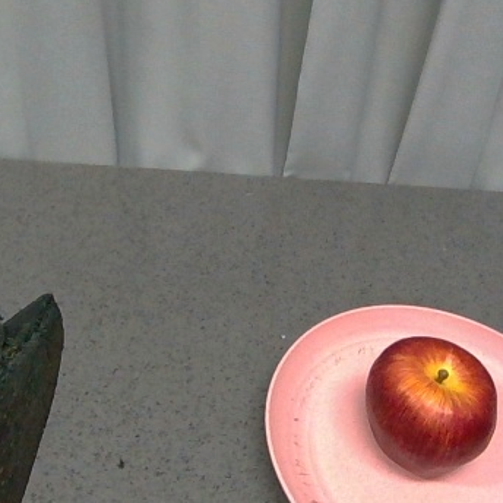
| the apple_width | 7.7 centimetres |
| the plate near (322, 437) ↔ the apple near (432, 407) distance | 8.6 centimetres |
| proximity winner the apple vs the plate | the apple |
